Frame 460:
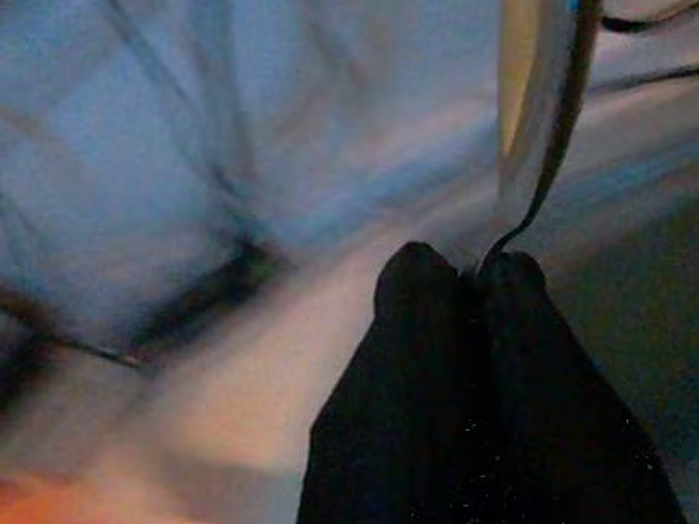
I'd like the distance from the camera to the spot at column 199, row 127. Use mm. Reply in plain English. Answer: Seen from the camera, the spot at column 199, row 127 lies at a depth of 440 millimeters.
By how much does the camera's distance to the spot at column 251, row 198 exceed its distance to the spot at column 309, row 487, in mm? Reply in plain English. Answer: The spot at column 251, row 198 sits deeper in the scene than the spot at column 309, row 487, by 402 millimeters.
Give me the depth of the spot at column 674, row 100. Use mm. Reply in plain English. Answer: Seen from the camera, the spot at column 674, row 100 lies at a depth of 318 millimeters.
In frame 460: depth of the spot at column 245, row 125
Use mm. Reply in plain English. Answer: The z-distance from the camera to the spot at column 245, row 125 is 431 millimeters.
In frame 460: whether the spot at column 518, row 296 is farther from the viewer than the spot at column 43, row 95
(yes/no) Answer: no
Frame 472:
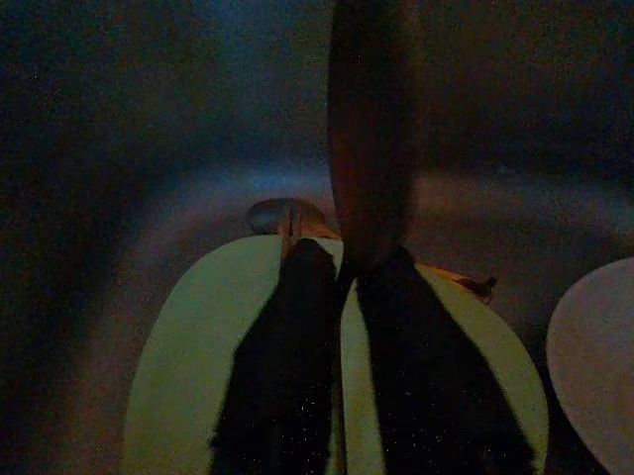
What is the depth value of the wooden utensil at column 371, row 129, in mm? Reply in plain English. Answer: The camera is separated from the wooden utensil at column 371, row 129 by 65 millimeters.
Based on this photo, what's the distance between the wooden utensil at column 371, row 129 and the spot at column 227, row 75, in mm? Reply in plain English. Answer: Between the wooden utensil at column 371, row 129 and the spot at column 227, row 75, the distance is 213 millimeters.
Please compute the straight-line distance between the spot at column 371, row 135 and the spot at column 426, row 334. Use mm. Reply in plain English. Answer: Between the spot at column 371, row 135 and the spot at column 426, row 334, the distance is 34 millimeters.
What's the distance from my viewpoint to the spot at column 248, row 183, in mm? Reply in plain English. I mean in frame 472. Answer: The spot at column 248, row 183 has a depth from the camera of 292 millimeters.
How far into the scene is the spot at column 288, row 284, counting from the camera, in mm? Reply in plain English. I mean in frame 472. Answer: The spot at column 288, row 284 lies at roughly 80 millimeters from the camera.
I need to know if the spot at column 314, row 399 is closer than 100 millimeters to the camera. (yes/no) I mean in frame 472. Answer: yes
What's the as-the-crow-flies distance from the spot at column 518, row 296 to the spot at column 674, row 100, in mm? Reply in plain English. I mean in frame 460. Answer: The straight-line distance between the spot at column 518, row 296 and the spot at column 674, row 100 is 294 millimeters.
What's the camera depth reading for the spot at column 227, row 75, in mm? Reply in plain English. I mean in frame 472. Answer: The image puts the spot at column 227, row 75 at a depth of 251 millimeters.
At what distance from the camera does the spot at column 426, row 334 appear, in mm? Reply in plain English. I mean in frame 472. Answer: The spot at column 426, row 334 has a depth from the camera of 66 millimeters.
